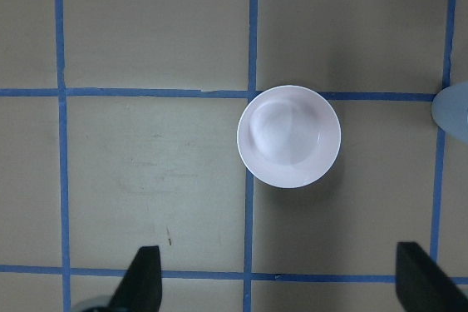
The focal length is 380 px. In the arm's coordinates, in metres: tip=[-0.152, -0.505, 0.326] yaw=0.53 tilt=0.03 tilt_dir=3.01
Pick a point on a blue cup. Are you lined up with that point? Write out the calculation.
Blue cup: at (456, 110)
Spot straight below the gripper: (262, 136)
Offset right in the image ≈ 0.206 m
Offset up in the image ≈ 0.037 m
Image right, in the arm's axes = (cos(yaw), sin(yaw)) = (cos(0.53), sin(0.53)) = (0.863, 0.506)
Image up, in the arm's axes = (-sin(yaw), cos(yaw)) = (-0.506, 0.863)
Move = offset right × image right + offset up × image up = 0.206 × (0.863, 0.506) + 0.037 × (-0.506, 0.863) = (0.159, 0.136) m
Goal = tip + move = (-0.152, -0.505) + (0.159, 0.136) = (0.007, -0.369) m
Length of the move = √(0.159² + 0.136²) = 0.209 m
Lined up (within 0.02 m)? 0.209 ≥ 0.02, so no
